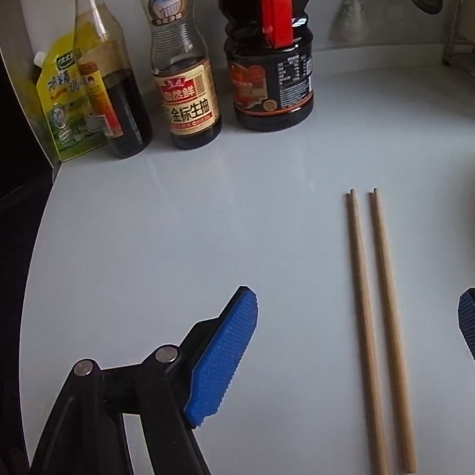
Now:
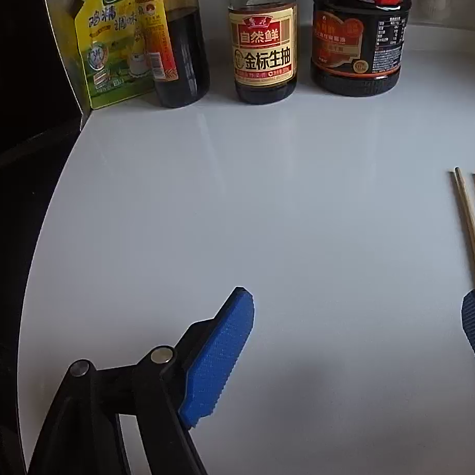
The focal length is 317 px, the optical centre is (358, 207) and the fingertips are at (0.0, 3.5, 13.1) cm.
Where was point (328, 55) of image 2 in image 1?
[242, 98]
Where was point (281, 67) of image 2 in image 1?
[202, 116]
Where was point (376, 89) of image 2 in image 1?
[294, 120]
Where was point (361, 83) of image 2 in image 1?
[277, 118]
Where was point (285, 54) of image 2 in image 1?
[203, 104]
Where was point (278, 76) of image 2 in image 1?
[201, 124]
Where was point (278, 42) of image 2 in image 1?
[195, 96]
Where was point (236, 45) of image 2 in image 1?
[163, 102]
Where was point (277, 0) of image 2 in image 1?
[193, 55]
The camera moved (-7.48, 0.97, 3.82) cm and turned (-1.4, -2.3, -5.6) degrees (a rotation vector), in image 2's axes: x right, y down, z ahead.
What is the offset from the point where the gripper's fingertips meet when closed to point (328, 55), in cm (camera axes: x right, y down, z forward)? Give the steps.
Same point in image 1: (242, 98)
Lens distortion: too large to triangulate
Depth ≈ 29.0 cm
Right of the camera ≈ -2.9 cm
Down from the camera ≈ -15.3 cm
From the fingertips = (right, down, depth) - fingertips = (-2.9, -15.3, 29.0) - (0.0, 3.5, 13.1) = (-2.9, -18.8, 15.9) cm
Between the fingers? no
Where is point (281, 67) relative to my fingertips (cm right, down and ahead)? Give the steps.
Same point in image 1: (202, 116)
Lens distortion: too large to triangulate
Depth ≈ 27.6 cm
Right of the camera ≈ -7.4 cm
Down from the camera ≈ -13.4 cm
From the fingertips = (right, down, depth) - fingertips = (-7.4, -13.4, 27.6) - (0.0, 3.5, 13.1) = (-7.4, -16.9, 14.5) cm
Between the fingers? no
